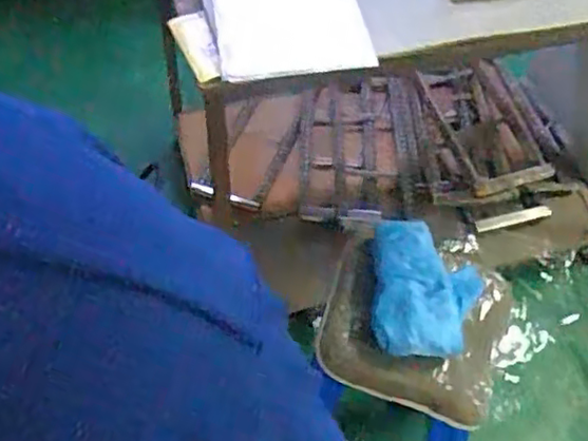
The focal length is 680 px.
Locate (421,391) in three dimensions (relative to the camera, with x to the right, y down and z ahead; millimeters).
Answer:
(206, 276, 1104)

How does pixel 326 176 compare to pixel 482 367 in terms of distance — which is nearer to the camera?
pixel 482 367

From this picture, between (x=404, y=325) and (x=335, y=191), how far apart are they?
29.66 inches

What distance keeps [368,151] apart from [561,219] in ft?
1.680

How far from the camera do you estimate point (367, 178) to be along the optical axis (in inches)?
70.20

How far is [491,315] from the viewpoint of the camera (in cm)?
116.0

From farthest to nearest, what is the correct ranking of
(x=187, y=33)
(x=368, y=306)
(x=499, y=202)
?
(x=499, y=202)
(x=368, y=306)
(x=187, y=33)

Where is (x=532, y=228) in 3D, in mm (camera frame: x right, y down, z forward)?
(607, 20, 1746)

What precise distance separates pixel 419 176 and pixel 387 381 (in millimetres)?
747

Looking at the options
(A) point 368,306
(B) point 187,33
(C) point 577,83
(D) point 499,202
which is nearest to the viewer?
(B) point 187,33

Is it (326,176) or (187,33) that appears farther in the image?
(326,176)

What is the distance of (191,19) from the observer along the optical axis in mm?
1071

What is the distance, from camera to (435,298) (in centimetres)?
112.3

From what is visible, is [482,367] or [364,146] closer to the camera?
[482,367]

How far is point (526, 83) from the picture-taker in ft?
6.161

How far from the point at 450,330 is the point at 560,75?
1.006 meters

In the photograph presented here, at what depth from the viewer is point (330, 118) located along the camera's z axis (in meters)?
1.833

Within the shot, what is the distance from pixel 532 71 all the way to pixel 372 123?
460 millimetres

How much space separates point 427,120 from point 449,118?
0.601 feet

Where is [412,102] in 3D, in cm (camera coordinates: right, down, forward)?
(31.5, -31.4, 182.5)

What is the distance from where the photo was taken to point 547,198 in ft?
5.681

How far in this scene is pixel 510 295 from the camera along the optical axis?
122.0 cm

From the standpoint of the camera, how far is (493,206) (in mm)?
1657
